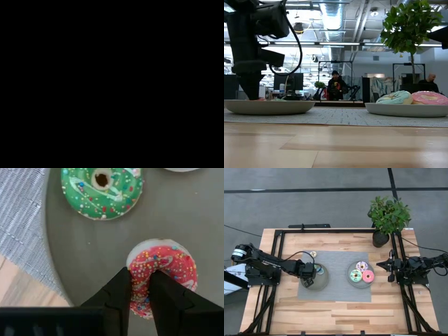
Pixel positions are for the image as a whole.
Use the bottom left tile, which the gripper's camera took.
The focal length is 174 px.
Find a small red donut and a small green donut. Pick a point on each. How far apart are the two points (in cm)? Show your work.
Small red donut: pixel (180, 266), depth ≈ 9.4 cm
Small green donut: pixel (102, 181), depth ≈ 10.2 cm
Offset in the image plane ≈ 6.6 cm
Depth offset = 10.2 − 9.4 = 0.8 cm
Straight-line distance = √(offset in the image plane² + depth offset²) = √(6.6² + 0.8²) = 6.6 cm
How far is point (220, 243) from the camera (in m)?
0.115
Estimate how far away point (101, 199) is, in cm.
10.0
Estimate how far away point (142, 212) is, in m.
0.116
